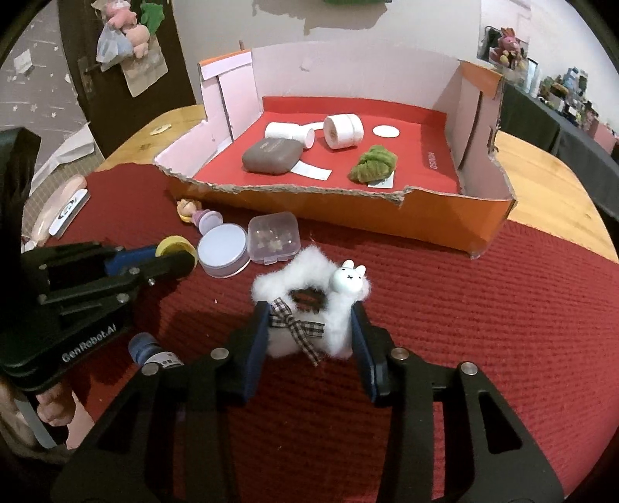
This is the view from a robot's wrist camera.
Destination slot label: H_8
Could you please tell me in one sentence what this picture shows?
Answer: Black robotic grippers are reaching around a fluffy white scrunchie on a red-covered table, with small containers nearby and an open cardboard box holding several objects behind it.
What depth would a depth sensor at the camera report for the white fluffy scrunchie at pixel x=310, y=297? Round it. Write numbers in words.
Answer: twelve centimetres
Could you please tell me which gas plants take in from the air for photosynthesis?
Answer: Plants take in carbon dioxide for photosynthesis.
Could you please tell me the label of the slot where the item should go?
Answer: The item should go in slot H_8.
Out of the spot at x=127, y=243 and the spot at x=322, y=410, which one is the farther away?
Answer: the spot at x=127, y=243
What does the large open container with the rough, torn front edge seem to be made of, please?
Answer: Cardboard
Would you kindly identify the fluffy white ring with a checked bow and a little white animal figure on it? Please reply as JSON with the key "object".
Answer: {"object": "scrunchie"}
